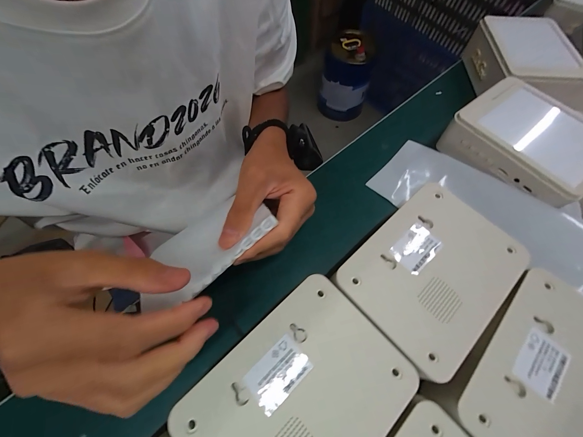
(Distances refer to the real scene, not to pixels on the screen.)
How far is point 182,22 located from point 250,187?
0.145 metres

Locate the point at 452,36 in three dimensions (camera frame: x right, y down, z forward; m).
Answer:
(0.585, -0.664, 0.900)

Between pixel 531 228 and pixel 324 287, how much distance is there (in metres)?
0.246

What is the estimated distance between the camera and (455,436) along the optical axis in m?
0.154

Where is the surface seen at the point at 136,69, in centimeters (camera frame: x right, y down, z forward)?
(-11.9, -11.5, 19.0)

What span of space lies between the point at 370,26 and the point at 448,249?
1.211 meters

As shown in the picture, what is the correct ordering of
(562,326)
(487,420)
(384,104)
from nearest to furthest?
(487,420) < (562,326) < (384,104)

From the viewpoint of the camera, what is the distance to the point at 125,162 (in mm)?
263

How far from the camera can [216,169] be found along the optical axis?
0.368m

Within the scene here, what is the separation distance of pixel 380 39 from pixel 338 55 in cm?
20.0

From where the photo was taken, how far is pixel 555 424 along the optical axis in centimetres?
15.8

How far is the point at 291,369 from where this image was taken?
0.169 meters

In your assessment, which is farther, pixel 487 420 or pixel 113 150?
pixel 113 150

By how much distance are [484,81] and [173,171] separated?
0.442m

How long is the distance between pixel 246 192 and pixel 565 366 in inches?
10.24

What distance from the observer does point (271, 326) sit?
7.21 inches

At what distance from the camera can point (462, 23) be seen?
85.5 centimetres

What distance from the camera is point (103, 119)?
0.694 feet

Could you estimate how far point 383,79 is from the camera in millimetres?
1138

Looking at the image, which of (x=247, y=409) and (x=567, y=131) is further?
(x=567, y=131)

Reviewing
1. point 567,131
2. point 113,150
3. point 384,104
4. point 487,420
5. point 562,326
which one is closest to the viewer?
point 487,420

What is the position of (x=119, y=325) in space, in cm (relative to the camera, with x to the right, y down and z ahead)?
(-9.0, 5.6, 12.9)
